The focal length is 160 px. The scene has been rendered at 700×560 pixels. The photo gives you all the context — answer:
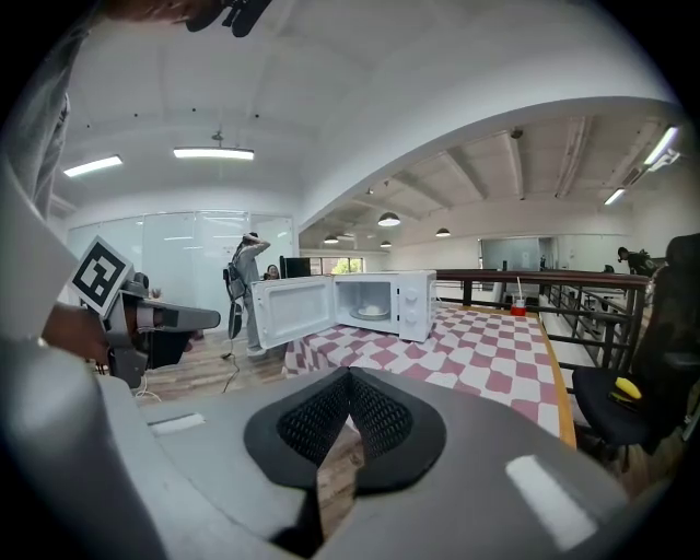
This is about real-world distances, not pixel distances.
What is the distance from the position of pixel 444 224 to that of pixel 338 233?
3.798 m

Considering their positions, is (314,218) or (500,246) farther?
(500,246)

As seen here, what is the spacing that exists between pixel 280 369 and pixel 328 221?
4.947m

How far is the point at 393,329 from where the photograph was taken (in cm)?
64.2

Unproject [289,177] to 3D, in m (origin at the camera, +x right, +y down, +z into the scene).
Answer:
(-1.421, -2.478, 3.369)

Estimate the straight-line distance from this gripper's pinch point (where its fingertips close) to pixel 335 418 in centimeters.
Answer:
3.7

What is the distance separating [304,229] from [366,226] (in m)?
2.784

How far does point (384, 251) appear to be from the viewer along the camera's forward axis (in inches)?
239.83

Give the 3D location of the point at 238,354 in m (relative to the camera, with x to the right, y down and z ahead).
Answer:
(-1.541, 0.996, 1.945)

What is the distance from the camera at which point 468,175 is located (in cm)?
347.2

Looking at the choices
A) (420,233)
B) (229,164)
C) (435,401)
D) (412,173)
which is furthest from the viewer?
(420,233)

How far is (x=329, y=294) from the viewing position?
0.788 meters

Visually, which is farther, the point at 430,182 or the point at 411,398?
the point at 430,182

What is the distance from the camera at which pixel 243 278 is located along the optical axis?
1.725 metres

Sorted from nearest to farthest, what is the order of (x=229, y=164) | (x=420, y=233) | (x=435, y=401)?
1. (x=435, y=401)
2. (x=229, y=164)
3. (x=420, y=233)

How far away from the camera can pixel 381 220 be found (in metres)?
3.685

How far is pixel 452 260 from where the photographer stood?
506.8 centimetres

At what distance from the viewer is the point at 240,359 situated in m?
1.829

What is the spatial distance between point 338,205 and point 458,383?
2.878 meters

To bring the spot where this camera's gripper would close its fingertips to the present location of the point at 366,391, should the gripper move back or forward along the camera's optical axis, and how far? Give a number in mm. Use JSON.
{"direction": "back", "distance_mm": 22}

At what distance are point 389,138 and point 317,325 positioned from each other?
2.051 m

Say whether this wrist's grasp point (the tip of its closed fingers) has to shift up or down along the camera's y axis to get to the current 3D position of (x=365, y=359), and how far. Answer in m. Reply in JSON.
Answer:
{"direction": "down", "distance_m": 0.179}

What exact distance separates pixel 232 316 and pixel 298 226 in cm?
265.7

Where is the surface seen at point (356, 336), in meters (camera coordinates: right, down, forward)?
(0.026, 0.224, 0.680)

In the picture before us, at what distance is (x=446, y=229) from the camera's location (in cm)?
512.8

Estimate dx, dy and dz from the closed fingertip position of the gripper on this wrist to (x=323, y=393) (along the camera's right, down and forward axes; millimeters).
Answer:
(-7, 6, -27)

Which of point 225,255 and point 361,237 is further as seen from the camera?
point 361,237
